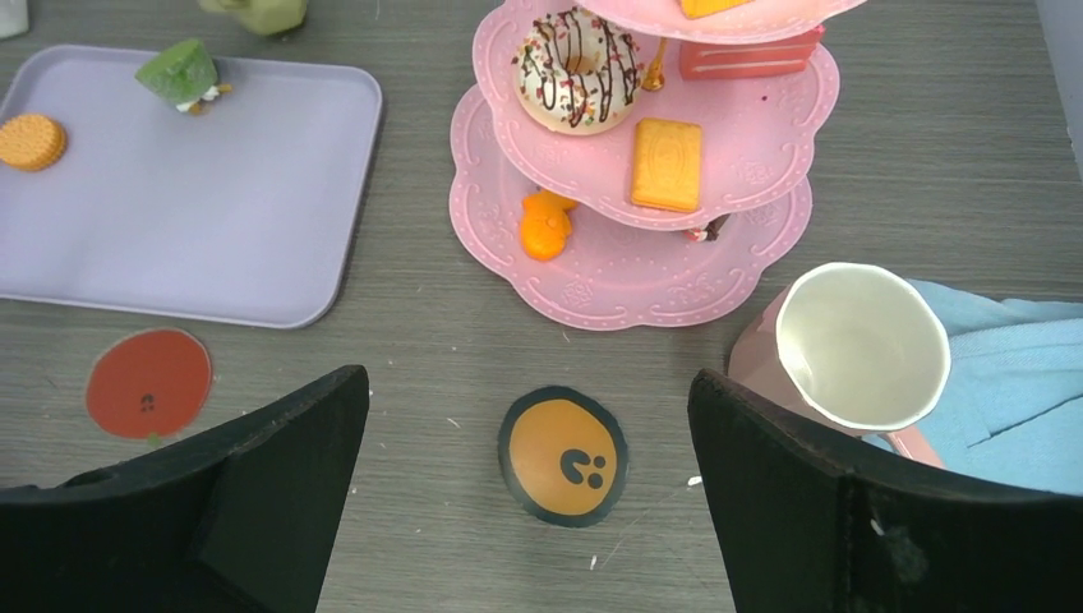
(1) Judging by the image, how wide do you think the smiley coaster near 562,447 is?
1: 0.087 meters
2: 0.188 meters
Solution: 1
(2) Judging by the image, how wide do you think the orange coaster near 148,388 is?
1: 0.087 meters
2: 0.147 meters
3: 0.051 meters
Solution: 1
(3) How far from the camera would you say the blue towel is?
1: 1.035 meters
2: 1.860 meters
3: 0.576 meters
4: 0.321 meters
Solution: 4
